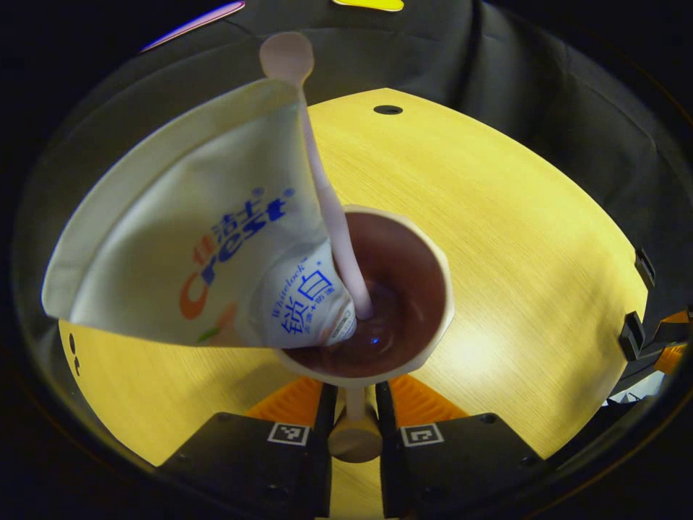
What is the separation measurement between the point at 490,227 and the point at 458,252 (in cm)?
5.6

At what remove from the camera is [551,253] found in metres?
0.186

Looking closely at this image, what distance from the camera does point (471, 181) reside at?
242 mm

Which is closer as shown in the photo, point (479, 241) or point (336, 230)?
point (336, 230)

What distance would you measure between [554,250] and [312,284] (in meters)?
0.276

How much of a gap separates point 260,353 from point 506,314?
0.723ft

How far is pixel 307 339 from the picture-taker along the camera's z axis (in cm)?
7.8

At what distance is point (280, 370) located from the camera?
0.543ft

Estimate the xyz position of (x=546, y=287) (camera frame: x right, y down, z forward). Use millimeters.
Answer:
(204, 30, 171)

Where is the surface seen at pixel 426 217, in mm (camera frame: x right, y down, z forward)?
(81, -49, 222)

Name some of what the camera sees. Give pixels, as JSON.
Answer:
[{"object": "soft crimped toothpaste", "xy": [200, 245]}]

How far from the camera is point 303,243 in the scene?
0.061 m

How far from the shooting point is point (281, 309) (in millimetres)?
65

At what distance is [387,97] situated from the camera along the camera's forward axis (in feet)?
1.238

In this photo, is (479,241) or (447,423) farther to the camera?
(479,241)

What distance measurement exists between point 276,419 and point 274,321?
0.053 m

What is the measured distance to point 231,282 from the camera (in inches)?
1.98

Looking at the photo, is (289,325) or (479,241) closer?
(289,325)
